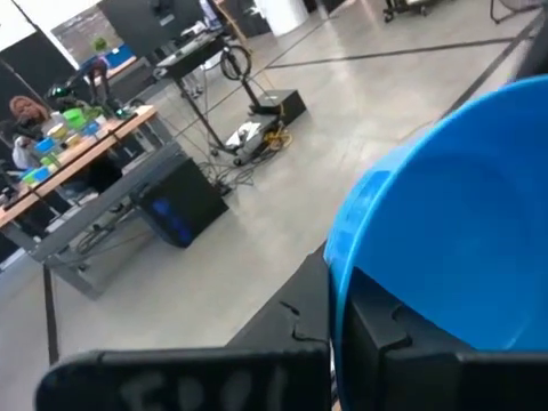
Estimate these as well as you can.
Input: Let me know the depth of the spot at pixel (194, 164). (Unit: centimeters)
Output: 254
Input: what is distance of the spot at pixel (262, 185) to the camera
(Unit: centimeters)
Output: 276
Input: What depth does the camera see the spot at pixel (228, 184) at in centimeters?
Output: 302
